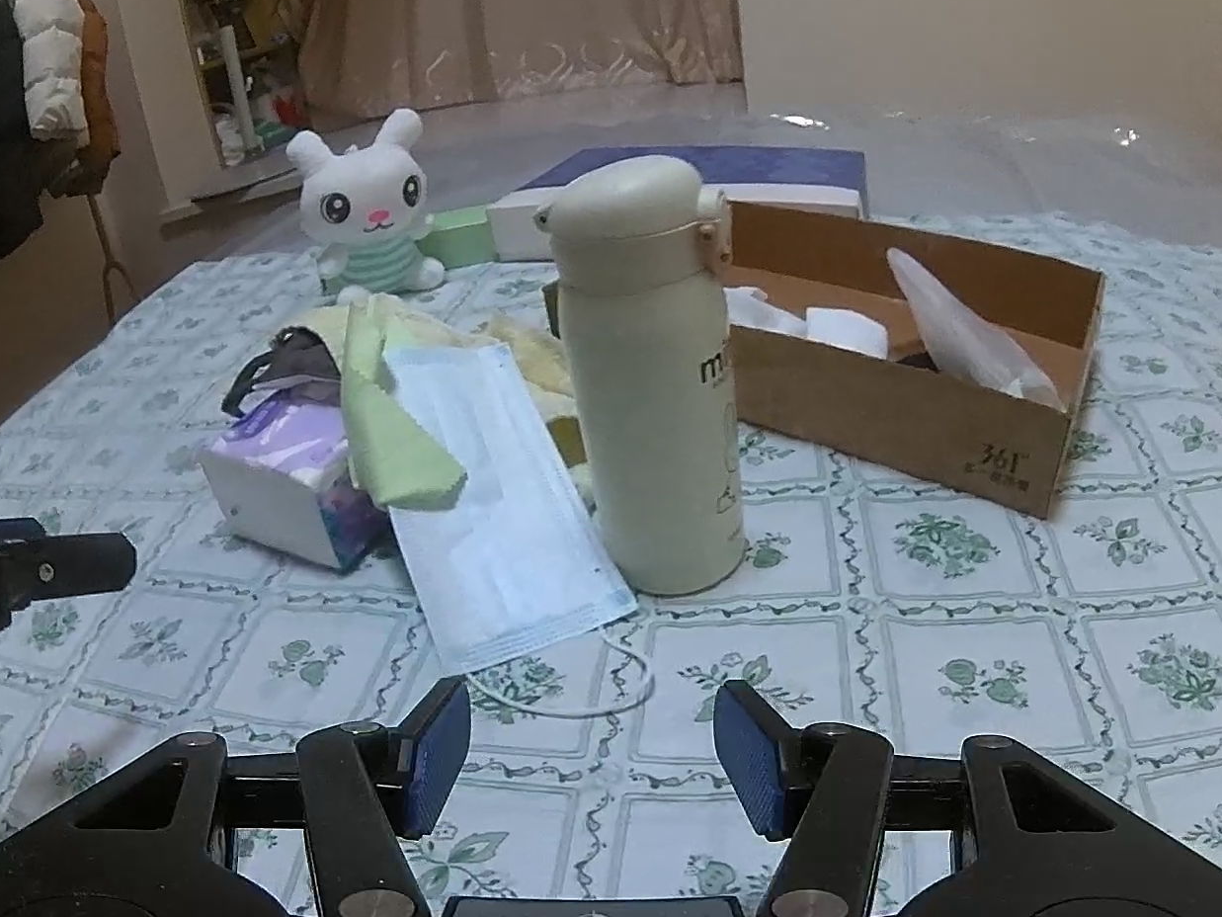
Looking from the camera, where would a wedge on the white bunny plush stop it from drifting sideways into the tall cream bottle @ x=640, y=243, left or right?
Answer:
right
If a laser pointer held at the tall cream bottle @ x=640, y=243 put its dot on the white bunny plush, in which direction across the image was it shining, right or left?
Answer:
left
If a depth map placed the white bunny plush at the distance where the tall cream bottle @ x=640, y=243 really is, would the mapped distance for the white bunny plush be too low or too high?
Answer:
too low
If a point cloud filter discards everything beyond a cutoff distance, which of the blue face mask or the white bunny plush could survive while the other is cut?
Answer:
the blue face mask
